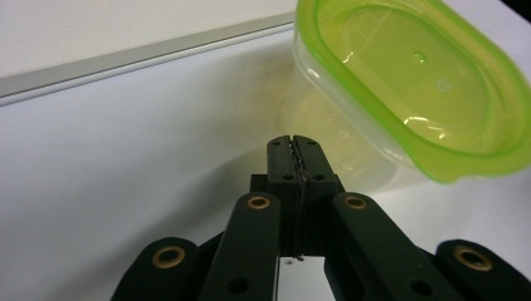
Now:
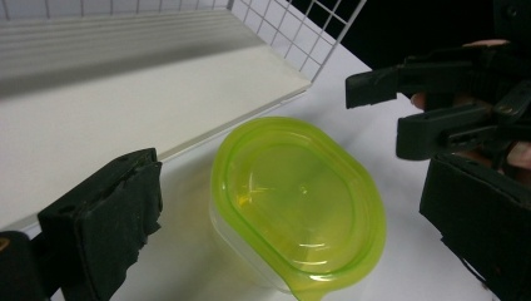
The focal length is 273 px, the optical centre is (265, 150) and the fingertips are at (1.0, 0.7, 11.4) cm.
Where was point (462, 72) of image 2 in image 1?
out of view
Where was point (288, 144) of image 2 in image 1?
[393, 9]
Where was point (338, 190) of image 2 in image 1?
[465, 69]
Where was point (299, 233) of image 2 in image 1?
[418, 104]
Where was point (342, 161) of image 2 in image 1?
[471, 37]
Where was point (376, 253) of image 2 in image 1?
[527, 151]
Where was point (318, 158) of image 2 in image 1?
[436, 31]
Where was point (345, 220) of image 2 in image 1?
[476, 102]
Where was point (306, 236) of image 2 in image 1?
[426, 109]
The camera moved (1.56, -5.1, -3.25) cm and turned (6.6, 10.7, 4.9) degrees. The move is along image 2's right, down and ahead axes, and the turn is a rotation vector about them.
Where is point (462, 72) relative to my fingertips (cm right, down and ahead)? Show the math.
Match in image 1: out of view, so can't triangulate
Depth by eye ≈ 18.8 cm
Right of the camera ≈ 13.7 cm
Down from the camera ≈ -5.5 cm
Offset = (right, down, depth) − fingertips = (13.7, -5.5, 18.8) − (1.0, 0.7, 11.4) = (12.7, -6.2, 7.4) cm
Between the fingers? no
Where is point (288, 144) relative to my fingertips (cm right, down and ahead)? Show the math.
Match in image 1: (393, 9)
Lens distortion: small
Without the rotation = (393, 9) rotated by (-6.6, -10.7, -4.9) degrees = (321, 47)
Shift in y = 47 − 144 = -97 px
Pixels from centre = 47 − 150 = -103 px
Depth = (focal length × move down − pixels from centre × move ahead) / shift = (273 × (-5.1) − (-103) × (-3.25)) / (-97) = (-1392.3 − 334.75) / (-97) = -1727.05 / (-97) = 17.8 cm
Right of the camera = (x − centre x) × depth / focal length = (288 − 265) × 17.8 / 273 = 1.5 cm
Down from the camera = (y − centre y) × depth / focal length = (144 − 150) × 17.8 / 273 = -0.4 cm
Offset = (right, down, depth) − fingertips = (1.5, -0.4, 17.8) − (1.0, 0.7, 11.4) = (0.5, -1.1, 6.4) cm
Between the fingers? no
